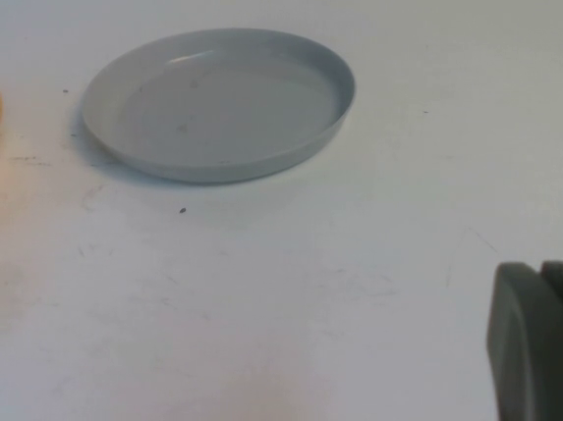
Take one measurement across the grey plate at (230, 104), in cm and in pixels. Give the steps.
Real size ≈ 18.2 cm
Edges: (82, 114), (352, 97)
Size in pixels = sqrt((352 - 82)^2 + (114 - 97)^2) = 271 px
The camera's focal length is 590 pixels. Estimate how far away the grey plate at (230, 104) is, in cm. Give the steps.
Depth = focal length * real size / size in pixels = 590 * 18.2 / 271 = 39.6 cm
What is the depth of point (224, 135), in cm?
39.3
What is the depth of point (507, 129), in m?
0.405
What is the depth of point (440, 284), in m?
0.300
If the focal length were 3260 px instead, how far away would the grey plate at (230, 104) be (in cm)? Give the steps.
Depth = focal length * real size / size in pixels = 3260 * 18.2 / 271 = 218.9 cm
